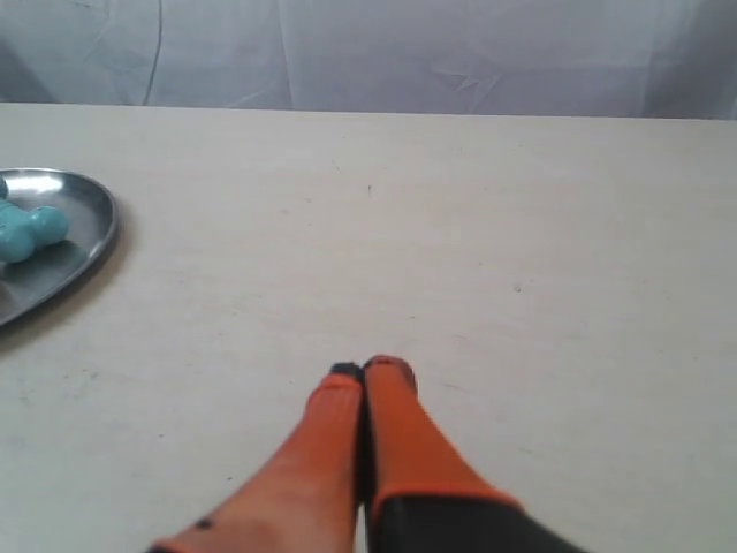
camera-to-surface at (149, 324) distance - 38.6cm
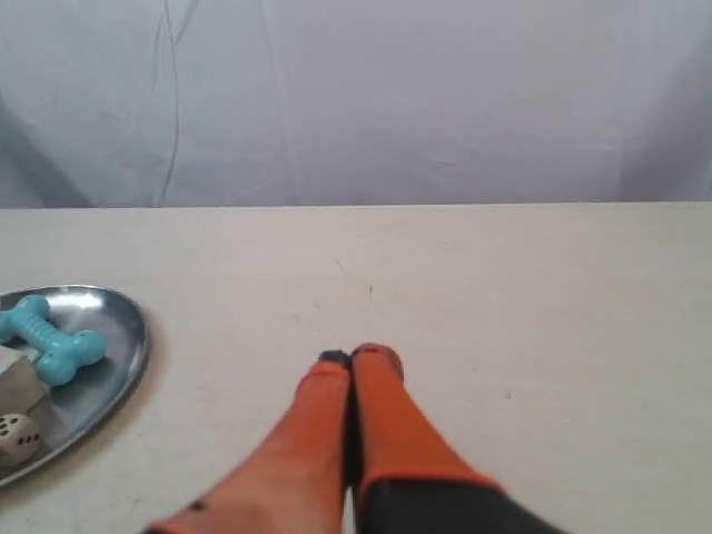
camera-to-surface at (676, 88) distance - 65.6cm
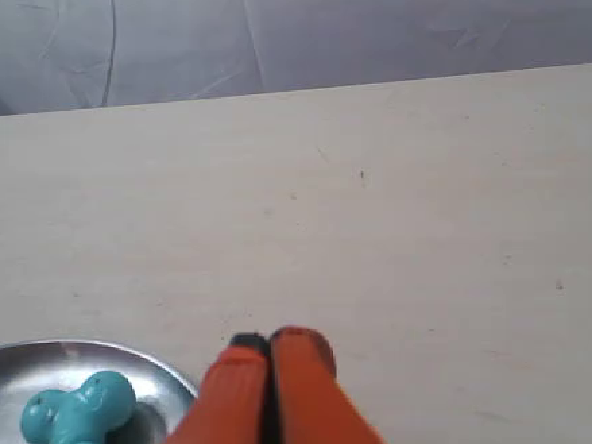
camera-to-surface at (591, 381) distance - 33.0cm
